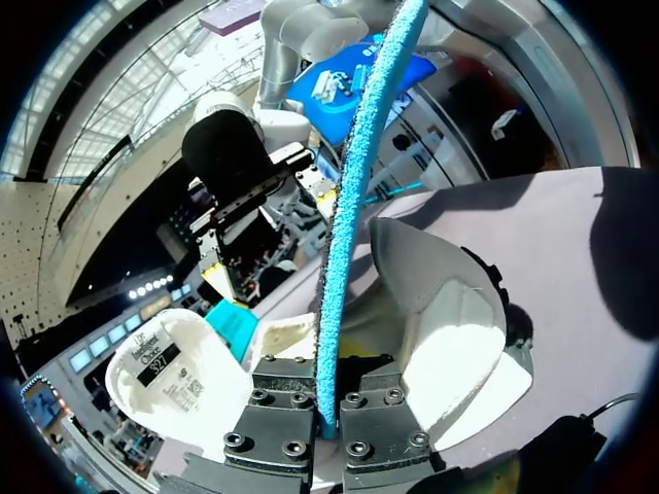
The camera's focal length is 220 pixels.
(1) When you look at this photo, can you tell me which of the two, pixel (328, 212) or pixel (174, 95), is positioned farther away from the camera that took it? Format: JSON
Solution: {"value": "pixel (174, 95)"}
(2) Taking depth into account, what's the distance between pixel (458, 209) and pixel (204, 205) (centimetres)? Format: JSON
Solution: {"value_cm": 543}
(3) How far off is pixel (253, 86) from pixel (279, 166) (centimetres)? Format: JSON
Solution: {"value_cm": 575}
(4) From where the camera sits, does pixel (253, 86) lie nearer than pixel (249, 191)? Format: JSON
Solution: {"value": false}
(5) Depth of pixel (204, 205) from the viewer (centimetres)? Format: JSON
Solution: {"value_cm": 458}
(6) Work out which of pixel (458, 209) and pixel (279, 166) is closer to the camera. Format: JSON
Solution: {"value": "pixel (279, 166)"}
